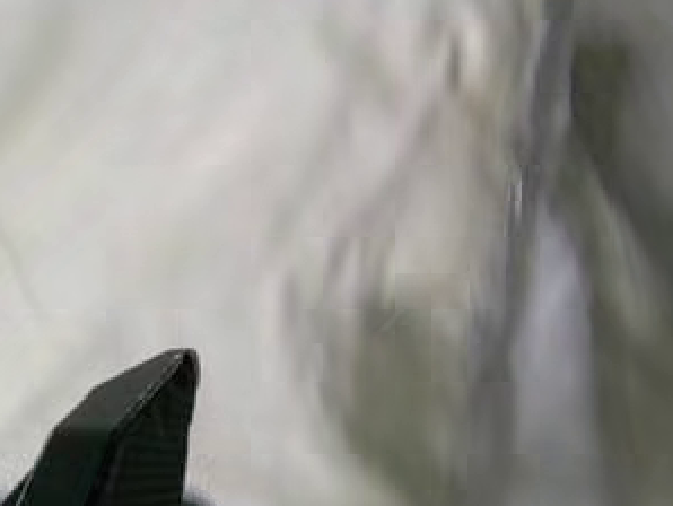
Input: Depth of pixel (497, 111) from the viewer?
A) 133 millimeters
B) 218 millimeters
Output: B)
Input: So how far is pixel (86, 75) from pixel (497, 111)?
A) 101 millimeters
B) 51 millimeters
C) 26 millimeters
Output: A)
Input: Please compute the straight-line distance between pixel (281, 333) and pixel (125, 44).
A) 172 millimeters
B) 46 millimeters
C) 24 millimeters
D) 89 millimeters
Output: D)
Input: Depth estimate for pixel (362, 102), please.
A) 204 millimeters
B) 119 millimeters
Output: A)
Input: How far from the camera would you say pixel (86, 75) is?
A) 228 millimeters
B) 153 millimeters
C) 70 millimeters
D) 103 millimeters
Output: A)
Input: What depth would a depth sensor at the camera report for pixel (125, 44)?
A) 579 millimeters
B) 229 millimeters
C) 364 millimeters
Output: B)
